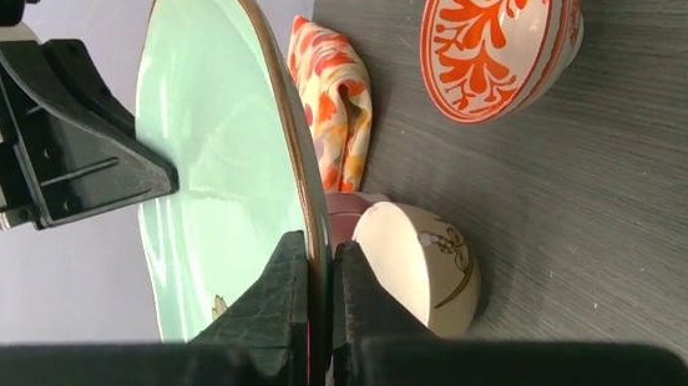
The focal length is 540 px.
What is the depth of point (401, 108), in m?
0.487
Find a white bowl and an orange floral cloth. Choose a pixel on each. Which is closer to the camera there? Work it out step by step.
White bowl: at (421, 260), depth ≈ 34.0 cm
Orange floral cloth: at (329, 74), depth ≈ 52.4 cm
Comparison: 34.0 < 52.4
Answer: white bowl
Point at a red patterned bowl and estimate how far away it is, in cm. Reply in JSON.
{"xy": [502, 30], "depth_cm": 34.5}
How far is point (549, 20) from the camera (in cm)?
25.7
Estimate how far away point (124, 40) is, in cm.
69.9
